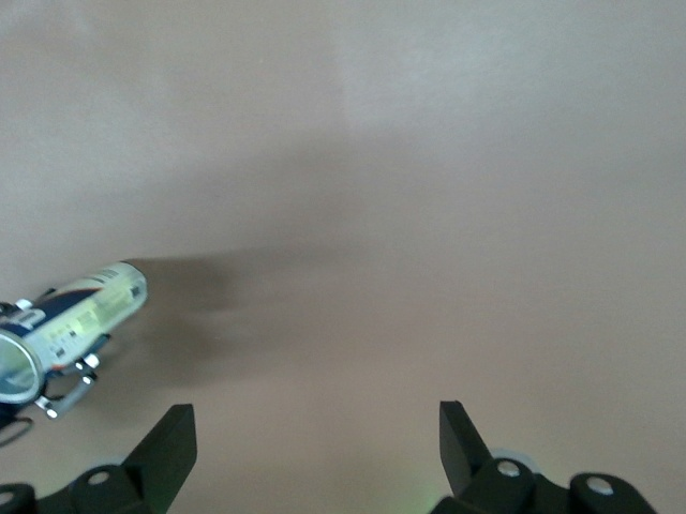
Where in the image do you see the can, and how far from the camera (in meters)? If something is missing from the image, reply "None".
75,315, 0.438 m
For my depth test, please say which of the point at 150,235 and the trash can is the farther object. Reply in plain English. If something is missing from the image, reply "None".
None
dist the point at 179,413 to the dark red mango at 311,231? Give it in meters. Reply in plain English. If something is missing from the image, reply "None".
None
